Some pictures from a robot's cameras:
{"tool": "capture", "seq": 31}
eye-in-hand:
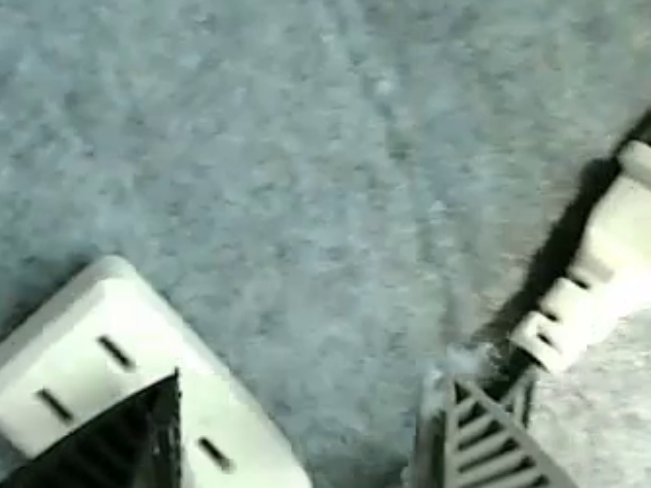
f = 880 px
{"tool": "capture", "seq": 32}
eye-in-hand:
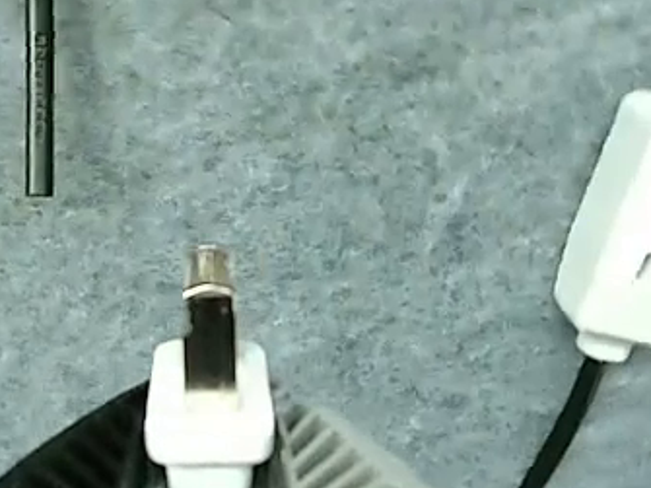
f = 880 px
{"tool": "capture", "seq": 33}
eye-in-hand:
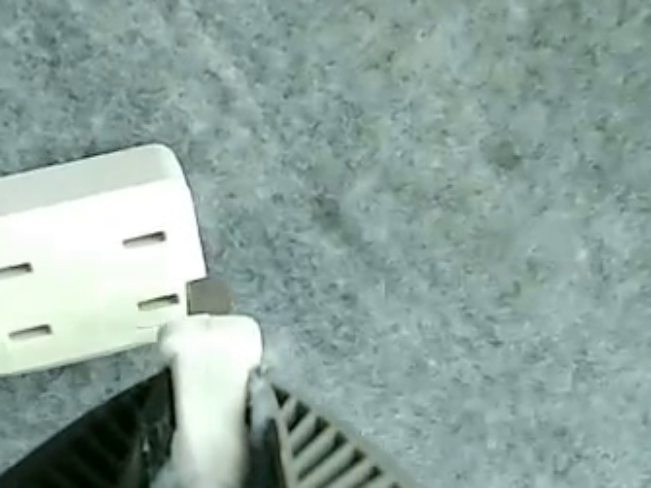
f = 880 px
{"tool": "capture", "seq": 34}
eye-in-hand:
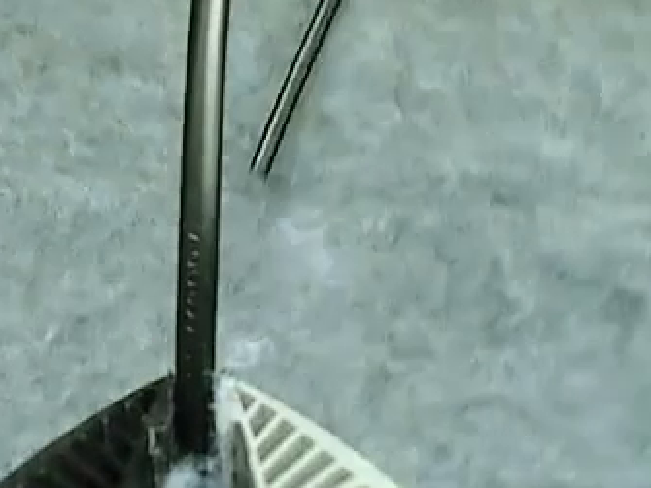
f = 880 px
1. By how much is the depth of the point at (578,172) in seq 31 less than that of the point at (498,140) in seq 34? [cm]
9.7
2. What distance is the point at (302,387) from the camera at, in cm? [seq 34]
26.0
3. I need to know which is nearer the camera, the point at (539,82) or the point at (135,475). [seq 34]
point at (135,475)
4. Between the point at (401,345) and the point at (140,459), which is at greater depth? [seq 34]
point at (401,345)
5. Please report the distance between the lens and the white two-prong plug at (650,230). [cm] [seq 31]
14.8
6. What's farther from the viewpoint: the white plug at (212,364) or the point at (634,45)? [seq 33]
point at (634,45)
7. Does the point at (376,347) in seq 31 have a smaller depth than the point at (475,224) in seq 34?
yes
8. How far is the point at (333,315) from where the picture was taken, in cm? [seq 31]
15.4
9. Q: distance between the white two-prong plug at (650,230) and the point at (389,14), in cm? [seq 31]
5.5
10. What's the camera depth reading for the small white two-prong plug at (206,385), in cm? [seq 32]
11.1
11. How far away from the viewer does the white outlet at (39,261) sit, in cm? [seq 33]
13.7
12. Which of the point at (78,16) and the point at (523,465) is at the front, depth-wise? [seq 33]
point at (78,16)
